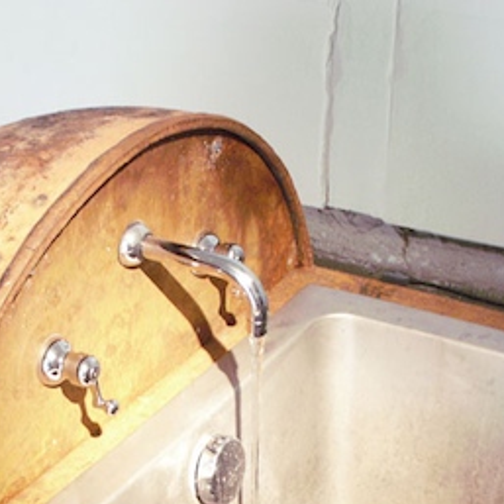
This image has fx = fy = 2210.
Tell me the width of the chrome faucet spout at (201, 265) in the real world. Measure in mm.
49
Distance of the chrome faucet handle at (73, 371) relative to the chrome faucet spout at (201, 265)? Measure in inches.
8.4
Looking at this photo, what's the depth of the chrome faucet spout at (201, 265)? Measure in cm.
264.6
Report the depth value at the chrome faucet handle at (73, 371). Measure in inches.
100.9
